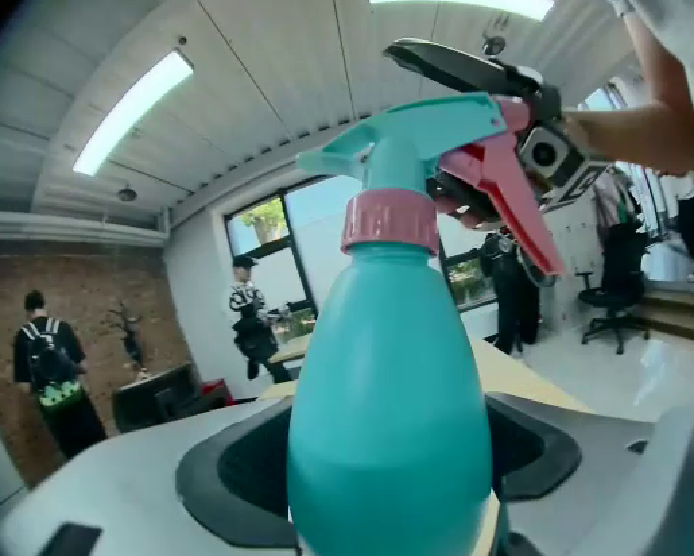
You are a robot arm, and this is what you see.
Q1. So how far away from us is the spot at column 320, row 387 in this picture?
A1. About 0.07 m.

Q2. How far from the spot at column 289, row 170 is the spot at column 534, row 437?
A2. About 2.77 m.

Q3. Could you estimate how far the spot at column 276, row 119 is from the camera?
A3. About 1.80 m.

